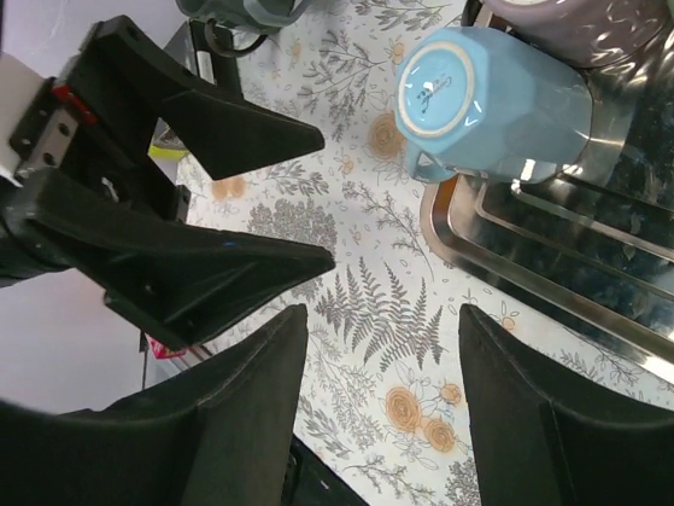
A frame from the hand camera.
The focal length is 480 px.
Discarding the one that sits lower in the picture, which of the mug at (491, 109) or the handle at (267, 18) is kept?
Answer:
the handle
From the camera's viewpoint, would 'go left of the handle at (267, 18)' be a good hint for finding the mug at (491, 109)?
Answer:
no
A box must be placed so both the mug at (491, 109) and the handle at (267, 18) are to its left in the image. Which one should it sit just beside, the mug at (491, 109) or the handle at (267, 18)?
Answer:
the mug
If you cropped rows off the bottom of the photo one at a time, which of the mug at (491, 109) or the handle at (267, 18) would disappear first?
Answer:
the mug
